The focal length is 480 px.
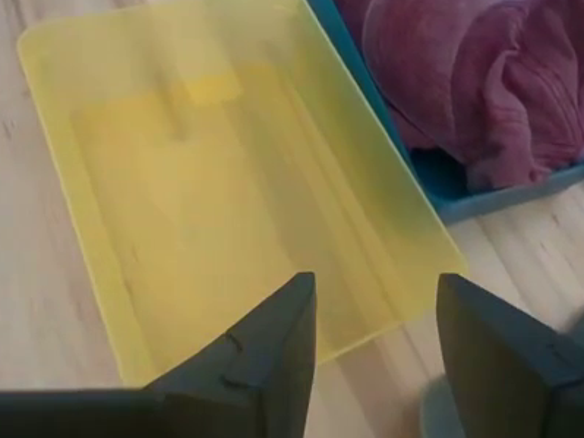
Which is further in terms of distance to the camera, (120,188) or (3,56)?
(3,56)

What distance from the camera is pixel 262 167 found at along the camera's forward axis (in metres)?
0.35

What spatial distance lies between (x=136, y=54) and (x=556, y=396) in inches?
13.45

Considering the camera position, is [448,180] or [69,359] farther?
[448,180]

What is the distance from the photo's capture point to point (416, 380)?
0.30 meters

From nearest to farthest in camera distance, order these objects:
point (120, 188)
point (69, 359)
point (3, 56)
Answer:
point (69, 359) < point (120, 188) < point (3, 56)

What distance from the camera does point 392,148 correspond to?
28.3 cm

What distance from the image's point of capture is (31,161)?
0.33 meters

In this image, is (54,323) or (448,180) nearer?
(54,323)

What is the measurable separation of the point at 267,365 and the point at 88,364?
25.4cm

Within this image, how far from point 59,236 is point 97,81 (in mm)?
110

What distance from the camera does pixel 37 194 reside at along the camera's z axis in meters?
0.33

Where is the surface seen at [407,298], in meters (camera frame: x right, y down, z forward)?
(0.078, 0.053, 0.313)

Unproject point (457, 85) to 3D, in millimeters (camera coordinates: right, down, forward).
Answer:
(114, -91, 315)

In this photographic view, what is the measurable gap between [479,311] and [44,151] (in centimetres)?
33.2

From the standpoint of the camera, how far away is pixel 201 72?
1.222ft

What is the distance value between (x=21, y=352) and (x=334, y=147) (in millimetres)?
234

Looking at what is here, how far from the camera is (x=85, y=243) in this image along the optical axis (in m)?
0.25

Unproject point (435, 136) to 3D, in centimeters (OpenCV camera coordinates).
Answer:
(10.5, -6.0, 33.6)

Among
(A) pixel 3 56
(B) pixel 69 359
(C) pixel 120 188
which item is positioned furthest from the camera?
(A) pixel 3 56

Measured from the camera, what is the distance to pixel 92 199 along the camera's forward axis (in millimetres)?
318

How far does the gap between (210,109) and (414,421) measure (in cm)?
26.2

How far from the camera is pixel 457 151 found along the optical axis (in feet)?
1.07
